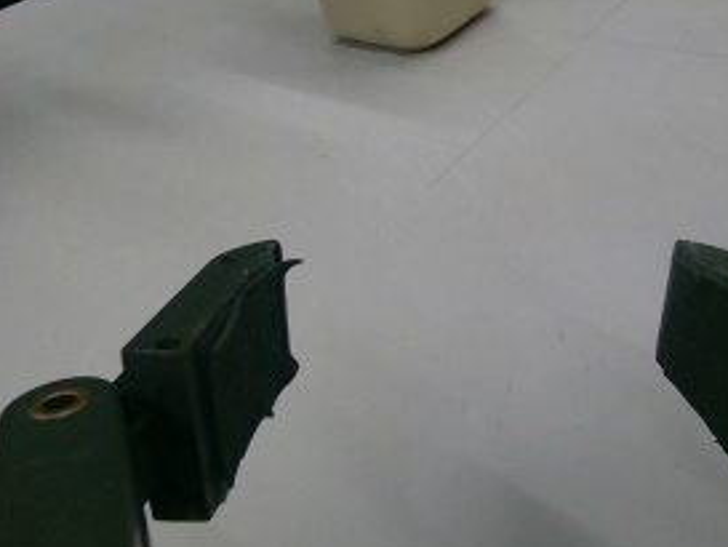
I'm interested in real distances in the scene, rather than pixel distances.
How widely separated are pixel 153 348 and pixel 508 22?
294mm

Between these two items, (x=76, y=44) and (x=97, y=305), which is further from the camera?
(x=76, y=44)

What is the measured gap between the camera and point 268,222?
228mm

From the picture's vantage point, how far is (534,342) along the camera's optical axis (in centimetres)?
15.8

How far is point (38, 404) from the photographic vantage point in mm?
72

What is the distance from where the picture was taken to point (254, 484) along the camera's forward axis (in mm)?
150

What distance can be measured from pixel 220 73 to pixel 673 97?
0.796 ft

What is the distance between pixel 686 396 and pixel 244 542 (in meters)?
0.104

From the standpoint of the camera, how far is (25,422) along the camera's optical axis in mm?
68

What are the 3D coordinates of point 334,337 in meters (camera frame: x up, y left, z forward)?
(-0.019, 0.008, 0.178)

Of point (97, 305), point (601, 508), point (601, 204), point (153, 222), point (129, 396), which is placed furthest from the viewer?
point (153, 222)

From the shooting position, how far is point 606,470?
5.04 inches

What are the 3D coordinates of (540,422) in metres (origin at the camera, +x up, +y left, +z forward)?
(-0.037, -0.044, 0.141)

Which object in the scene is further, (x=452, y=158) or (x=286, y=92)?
(x=286, y=92)

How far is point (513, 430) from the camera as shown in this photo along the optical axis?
14.1cm

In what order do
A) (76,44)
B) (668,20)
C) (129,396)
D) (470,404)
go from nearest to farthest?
(129,396)
(470,404)
(668,20)
(76,44)

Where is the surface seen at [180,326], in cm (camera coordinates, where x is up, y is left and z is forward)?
(-0.7, 2.3, 7.7)

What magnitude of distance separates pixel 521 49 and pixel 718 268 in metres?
0.228

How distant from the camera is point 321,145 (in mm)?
259

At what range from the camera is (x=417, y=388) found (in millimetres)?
158

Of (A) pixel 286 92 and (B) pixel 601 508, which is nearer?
(B) pixel 601 508

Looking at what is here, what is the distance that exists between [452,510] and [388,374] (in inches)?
1.69
